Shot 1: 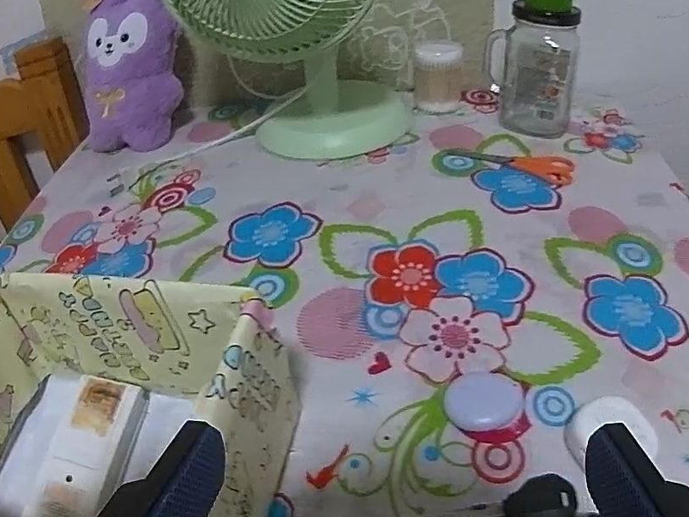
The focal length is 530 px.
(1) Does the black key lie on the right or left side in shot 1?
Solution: right
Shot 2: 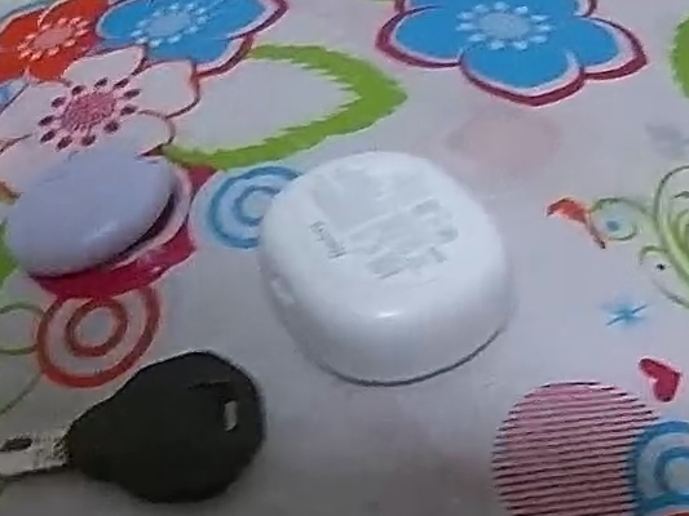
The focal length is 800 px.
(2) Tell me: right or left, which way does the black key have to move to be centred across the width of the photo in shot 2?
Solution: right
